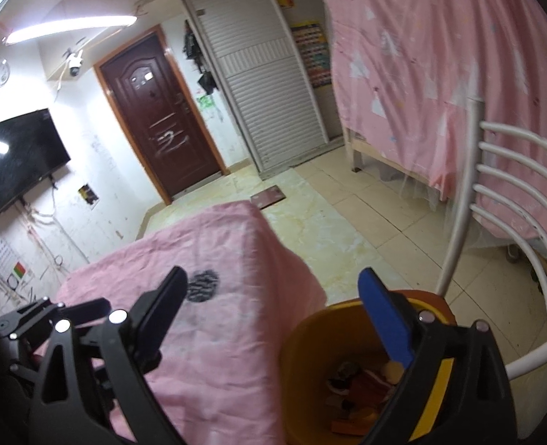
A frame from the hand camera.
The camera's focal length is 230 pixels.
the trash at <363, 387> observed depth: 28.8 cm
the yellow bin at <301, 383> observed depth: 26.2 cm
the pink-covered table at <214, 332> observed depth: 19.1 cm
point <245, 386> observed depth: 14.3 cm
